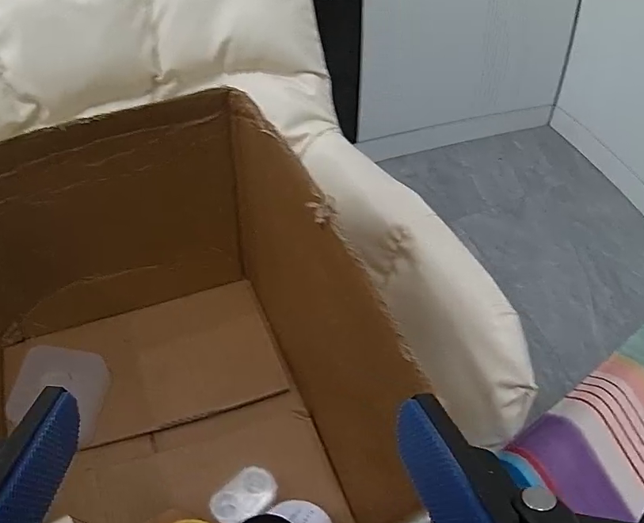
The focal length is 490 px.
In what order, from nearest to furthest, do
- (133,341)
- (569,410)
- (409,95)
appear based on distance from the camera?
(569,410) < (133,341) < (409,95)

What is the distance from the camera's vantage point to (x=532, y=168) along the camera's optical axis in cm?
130.8

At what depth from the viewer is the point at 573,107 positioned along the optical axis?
52.82 inches

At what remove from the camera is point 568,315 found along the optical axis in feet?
3.21

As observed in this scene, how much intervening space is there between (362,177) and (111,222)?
221mm

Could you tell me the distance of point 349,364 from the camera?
0.27m

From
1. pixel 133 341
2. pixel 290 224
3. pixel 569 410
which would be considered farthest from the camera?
pixel 133 341

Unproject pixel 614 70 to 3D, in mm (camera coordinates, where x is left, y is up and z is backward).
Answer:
(-860, 529, -1136)

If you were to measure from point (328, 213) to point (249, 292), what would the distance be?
0.792ft

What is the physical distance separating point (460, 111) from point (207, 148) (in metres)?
1.09

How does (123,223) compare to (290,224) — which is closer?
(290,224)

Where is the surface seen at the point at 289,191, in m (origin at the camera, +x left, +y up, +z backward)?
(0.018, 0.041, -0.282)

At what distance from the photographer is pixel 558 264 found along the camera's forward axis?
3.515ft

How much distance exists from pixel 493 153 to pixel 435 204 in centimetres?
32.0

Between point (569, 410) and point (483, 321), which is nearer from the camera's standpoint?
point (483, 321)

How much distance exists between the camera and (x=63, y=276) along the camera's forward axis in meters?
0.39

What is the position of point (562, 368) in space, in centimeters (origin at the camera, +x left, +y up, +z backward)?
(-49.9, -21.2, -89.7)

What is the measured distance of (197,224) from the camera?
1.349 feet

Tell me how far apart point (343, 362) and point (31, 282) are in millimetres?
290

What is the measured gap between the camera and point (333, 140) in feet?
1.55

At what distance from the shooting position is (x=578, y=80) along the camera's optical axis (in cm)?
128.0

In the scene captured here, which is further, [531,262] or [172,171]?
[531,262]

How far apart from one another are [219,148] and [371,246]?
151 mm
